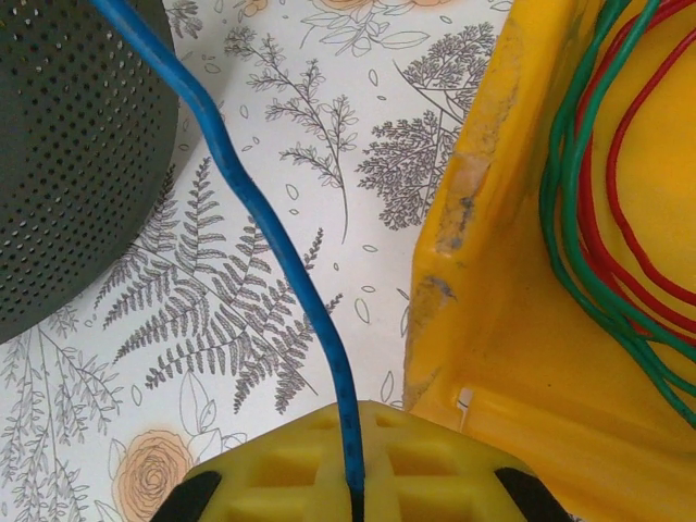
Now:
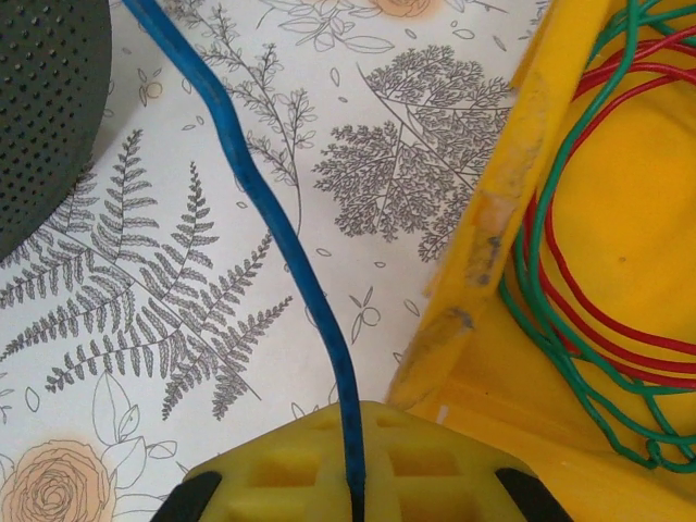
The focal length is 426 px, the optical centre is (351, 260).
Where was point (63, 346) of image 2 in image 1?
[157, 349]
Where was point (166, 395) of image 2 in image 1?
[237, 391]
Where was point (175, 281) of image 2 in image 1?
[240, 287]
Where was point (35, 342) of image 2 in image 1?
[137, 346]
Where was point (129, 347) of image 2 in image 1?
[206, 348]
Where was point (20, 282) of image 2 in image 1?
[125, 297]
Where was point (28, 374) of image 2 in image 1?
[133, 374]
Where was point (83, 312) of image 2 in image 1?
[170, 320]
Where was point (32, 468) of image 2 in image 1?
[138, 453]
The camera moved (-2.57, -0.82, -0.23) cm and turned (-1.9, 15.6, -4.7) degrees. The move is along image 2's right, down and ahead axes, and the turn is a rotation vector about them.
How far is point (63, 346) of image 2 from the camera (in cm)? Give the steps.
Same point in image 1: (157, 349)
Lens distortion: small
Without the rotation = (157, 349) rotated by (1.9, -15.6, 4.7) degrees = (-13, 325)
Disparity in x = -13 - 63 = -76 px
Pixels from centre = -13 - 351 = -364 px
Depth = (focal length × move right - pixels from centre × move ahead) / disparity = (426 × (-2.57) - (-364) × (-0.23)) / (-76) = (-1094.82 - 83.72) / (-76) = -1178.54 / (-76) = 15.5 cm
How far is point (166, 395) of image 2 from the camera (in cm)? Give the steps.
Same point in image 1: (237, 391)
Lens distortion: small
Without the rotation = (237, 391) rotated by (1.9, -15.6, 4.7) degrees = (90, 375)
Disparity in x = 90 - 166 = -76 px
Pixels from centre = 90 - 351 = -261 px
Depth = (focal length × move right - pixels from centre × move ahead) / disparity = (426 × (-2.57) - (-261) × (-0.23)) / (-76) = (-1094.82 - 60.03) / (-76) = -1154.85 / (-76) = 15.2 cm
